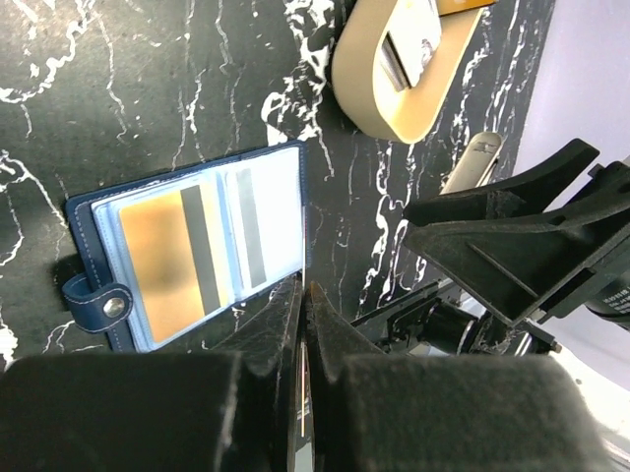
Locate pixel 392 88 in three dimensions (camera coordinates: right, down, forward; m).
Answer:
(0.072, -0.128, 0.328)

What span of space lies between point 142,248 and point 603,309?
272 millimetres

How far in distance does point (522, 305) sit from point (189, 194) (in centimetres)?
20.3

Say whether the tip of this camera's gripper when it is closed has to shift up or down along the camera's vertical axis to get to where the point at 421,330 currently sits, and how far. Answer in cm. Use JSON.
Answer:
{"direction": "down", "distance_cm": 10.5}

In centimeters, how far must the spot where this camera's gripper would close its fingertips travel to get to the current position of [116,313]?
9.7

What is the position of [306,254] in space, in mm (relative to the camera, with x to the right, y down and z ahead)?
(-1, 12, 309)

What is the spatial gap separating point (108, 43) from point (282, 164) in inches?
4.68

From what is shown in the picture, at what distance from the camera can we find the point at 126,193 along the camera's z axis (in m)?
0.193

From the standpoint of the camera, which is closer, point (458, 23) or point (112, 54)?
point (112, 54)

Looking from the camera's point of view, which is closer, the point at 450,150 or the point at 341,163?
the point at 341,163

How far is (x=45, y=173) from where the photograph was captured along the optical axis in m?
0.172

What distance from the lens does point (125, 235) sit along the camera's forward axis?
0.194m

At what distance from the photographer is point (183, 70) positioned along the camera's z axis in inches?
8.01

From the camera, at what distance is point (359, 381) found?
32 millimetres

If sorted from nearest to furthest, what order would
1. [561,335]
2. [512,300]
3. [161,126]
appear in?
[161,126] → [512,300] → [561,335]

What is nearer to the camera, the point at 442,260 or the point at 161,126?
the point at 161,126

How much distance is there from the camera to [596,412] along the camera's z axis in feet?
1.290

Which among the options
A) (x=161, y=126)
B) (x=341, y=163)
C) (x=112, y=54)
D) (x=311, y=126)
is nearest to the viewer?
(x=112, y=54)

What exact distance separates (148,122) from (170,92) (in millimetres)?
20

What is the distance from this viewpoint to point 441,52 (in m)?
0.330

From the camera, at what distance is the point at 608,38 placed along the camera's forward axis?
558mm

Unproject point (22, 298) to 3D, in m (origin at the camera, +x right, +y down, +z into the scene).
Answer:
(-0.135, 0.028, 0.179)

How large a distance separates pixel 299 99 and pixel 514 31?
0.388 m

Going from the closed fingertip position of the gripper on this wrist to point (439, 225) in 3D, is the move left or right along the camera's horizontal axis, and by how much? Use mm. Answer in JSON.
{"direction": "right", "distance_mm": 81}

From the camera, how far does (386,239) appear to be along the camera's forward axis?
1.332 feet

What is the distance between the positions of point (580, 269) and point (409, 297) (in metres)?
0.291

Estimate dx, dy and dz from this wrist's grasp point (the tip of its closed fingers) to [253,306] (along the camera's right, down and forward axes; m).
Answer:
(-0.039, 0.032, 0.142)
